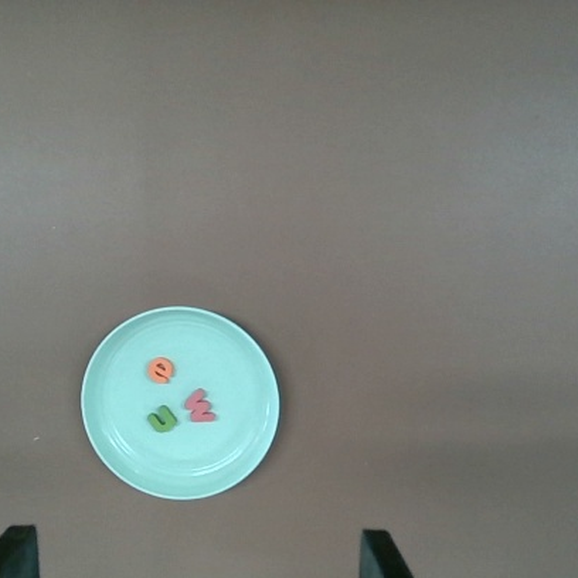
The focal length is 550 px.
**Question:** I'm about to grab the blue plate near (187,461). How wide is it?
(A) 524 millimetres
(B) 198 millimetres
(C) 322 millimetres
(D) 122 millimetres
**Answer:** B

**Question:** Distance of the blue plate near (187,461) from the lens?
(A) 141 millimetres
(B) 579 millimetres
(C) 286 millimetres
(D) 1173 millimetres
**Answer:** B

